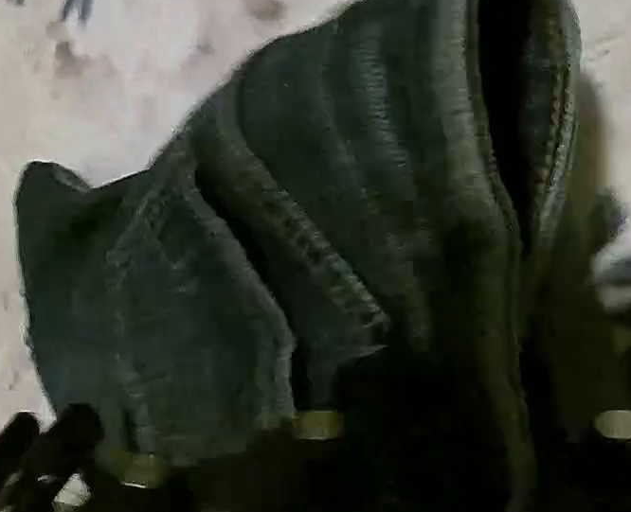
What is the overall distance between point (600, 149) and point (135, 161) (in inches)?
8.26

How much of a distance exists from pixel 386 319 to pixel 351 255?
1.4 cm

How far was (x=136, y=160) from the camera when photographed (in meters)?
0.269

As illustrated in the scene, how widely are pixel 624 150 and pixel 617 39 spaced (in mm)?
29

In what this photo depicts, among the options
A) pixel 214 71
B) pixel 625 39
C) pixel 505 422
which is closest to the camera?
pixel 505 422

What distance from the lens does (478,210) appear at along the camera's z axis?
0.095m

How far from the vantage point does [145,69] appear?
0.818 ft

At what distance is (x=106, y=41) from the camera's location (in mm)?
272

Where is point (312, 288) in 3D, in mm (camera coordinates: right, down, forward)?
(-1, 7, 120)

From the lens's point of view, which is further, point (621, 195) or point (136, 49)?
point (136, 49)

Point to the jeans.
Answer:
(378,181)

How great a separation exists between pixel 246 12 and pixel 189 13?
36mm

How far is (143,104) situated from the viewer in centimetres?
25.5

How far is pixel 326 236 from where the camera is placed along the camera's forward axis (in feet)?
0.382

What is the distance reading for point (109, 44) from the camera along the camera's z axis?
270 mm

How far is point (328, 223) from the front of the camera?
11.6cm

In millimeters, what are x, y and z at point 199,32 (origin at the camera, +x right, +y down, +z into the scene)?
(-50, -87, 220)

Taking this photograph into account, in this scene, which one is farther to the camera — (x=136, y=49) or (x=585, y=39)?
(x=136, y=49)
